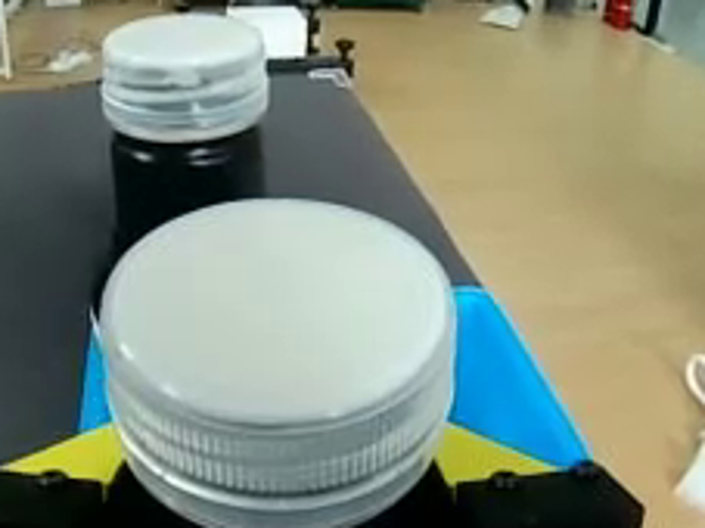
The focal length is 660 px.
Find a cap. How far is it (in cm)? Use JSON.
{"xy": [277, 330], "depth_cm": 7.3}
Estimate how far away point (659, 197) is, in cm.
205.4
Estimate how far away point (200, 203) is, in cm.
15.6
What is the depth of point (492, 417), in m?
0.254
